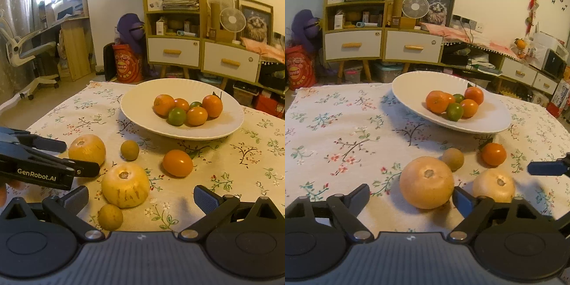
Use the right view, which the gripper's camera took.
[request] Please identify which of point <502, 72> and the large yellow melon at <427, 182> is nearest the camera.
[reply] The large yellow melon at <427, 182> is the nearer one.
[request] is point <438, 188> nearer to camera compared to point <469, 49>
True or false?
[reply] true
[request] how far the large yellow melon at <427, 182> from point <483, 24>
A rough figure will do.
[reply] Straight line: 157 centimeters.
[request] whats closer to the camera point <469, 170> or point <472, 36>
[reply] Point <469, 170> is closer to the camera.
